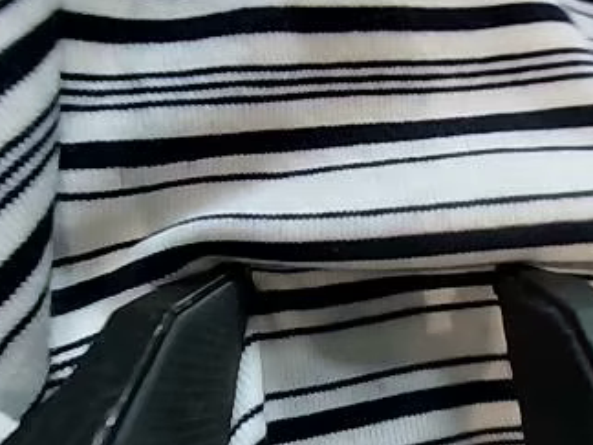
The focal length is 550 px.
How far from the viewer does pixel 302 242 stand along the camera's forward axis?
0.291ft

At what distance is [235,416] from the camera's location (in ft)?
0.306

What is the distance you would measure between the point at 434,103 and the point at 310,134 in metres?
0.022

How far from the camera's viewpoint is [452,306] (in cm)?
9.6

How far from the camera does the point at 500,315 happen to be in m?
0.095

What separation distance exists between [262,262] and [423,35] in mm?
47

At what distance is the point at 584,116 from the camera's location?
9.1 cm

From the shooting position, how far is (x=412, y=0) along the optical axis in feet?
0.308

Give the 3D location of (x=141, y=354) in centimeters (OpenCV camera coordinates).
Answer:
(-1.8, 1.6, 6.9)

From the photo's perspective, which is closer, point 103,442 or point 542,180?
point 103,442

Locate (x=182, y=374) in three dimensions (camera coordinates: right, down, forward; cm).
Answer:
(-1.4, 1.9, 7.3)

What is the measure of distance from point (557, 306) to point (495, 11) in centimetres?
5.5

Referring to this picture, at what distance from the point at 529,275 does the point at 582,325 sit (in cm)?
1.6

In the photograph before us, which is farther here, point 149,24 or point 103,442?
point 149,24

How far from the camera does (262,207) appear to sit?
9.0 centimetres

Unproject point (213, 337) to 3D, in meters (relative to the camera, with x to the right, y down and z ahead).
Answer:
(-0.012, 0.017, 0.082)

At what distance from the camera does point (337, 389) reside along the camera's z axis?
98mm

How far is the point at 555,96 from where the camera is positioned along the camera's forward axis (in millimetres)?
92

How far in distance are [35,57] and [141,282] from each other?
0.127 feet

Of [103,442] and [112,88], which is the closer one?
[103,442]
